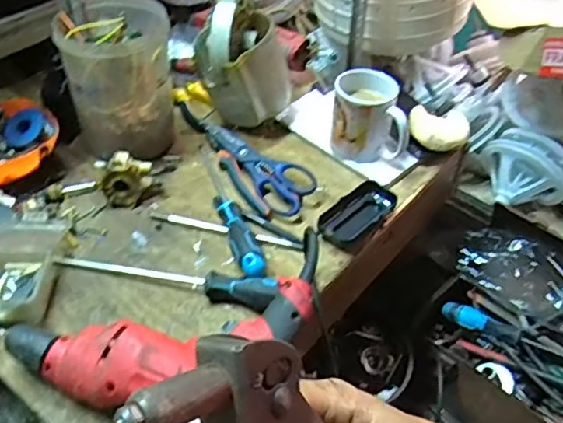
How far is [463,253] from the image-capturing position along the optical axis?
91.1cm

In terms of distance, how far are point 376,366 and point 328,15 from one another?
0.593 metres

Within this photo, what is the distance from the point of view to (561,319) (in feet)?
2.819

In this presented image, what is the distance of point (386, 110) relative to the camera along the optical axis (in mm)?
754

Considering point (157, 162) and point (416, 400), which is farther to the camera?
point (416, 400)

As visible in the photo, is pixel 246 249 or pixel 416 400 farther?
pixel 416 400

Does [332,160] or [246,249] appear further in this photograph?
[332,160]

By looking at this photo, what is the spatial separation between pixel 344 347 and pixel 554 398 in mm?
303

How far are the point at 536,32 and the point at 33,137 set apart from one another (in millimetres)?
680

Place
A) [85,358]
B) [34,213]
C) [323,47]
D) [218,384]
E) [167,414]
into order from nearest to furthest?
[167,414], [218,384], [85,358], [34,213], [323,47]

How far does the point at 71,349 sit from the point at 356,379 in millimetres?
428

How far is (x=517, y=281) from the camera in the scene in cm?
87.3

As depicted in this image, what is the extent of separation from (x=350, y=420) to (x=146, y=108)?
557mm

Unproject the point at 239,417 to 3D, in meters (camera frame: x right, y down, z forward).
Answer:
(-0.016, 0.079, 0.225)

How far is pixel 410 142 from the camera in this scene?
808mm

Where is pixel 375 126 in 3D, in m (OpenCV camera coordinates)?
(0.124, -0.112, 0.771)

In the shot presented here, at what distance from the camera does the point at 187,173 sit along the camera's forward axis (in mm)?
797

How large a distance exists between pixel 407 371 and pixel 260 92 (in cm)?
43.4

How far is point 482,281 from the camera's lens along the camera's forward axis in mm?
899

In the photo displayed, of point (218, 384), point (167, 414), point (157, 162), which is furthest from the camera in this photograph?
point (157, 162)

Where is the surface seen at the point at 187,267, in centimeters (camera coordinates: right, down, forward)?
(-10.7, 6.3, 66.9)

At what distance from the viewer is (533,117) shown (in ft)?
3.249

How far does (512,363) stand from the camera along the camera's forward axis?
86.5 cm
